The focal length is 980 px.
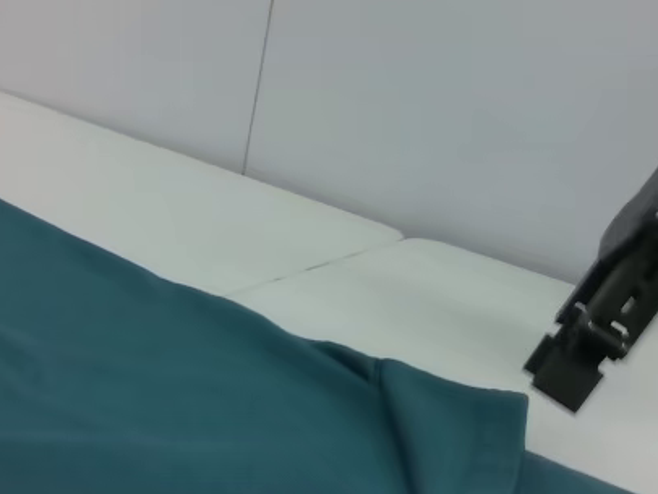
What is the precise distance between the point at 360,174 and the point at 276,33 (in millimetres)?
153

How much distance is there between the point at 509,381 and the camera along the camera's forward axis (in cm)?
58.4

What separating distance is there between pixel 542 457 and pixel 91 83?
717mm

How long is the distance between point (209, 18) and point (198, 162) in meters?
0.138

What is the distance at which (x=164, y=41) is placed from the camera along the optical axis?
3.207ft

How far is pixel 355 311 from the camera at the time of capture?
0.646m

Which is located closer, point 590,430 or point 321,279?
point 590,430

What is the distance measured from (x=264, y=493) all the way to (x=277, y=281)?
299 millimetres

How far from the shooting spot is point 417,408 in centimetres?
48.1

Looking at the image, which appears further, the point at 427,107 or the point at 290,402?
the point at 427,107

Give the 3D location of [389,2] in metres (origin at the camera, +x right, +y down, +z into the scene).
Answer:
(0.051, -0.209, 0.858)

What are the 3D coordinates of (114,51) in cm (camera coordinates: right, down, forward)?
(-22.0, -20.2, 100.9)

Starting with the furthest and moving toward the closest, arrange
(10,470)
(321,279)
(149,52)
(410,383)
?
(149,52), (321,279), (410,383), (10,470)

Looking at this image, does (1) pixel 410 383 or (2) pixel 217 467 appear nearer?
(2) pixel 217 467

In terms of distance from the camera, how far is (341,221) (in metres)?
0.866

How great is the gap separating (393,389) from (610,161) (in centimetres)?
37.8

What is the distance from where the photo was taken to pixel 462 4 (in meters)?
0.828

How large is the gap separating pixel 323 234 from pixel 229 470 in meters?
0.429

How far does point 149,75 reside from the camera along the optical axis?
39.12 inches

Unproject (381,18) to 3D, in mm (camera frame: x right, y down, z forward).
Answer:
(45, -197, 864)

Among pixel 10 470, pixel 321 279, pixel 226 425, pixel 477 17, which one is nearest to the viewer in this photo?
pixel 10 470

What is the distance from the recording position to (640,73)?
773 millimetres

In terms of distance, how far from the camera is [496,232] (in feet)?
2.783
